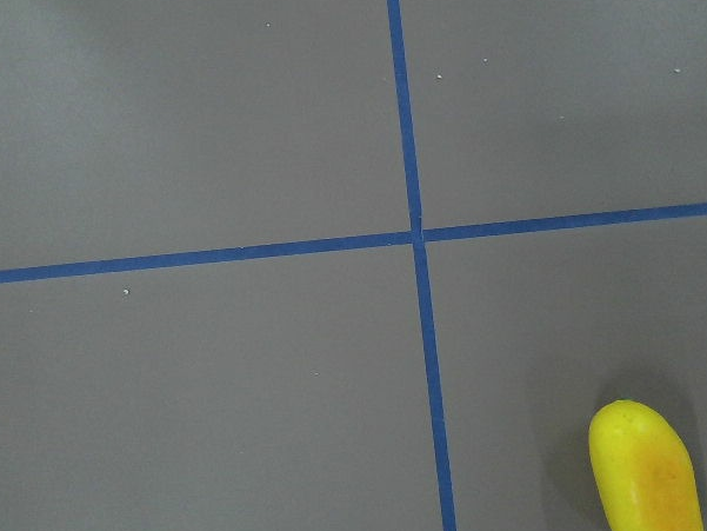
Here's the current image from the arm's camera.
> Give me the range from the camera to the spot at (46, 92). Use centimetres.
43.0 centimetres
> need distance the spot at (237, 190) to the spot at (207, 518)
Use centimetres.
24.4 centimetres
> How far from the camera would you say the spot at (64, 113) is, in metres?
0.428 metres
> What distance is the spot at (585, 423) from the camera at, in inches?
15.8 inches
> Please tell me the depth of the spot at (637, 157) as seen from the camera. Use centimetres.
42.1 centimetres
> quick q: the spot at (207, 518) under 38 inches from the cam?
yes
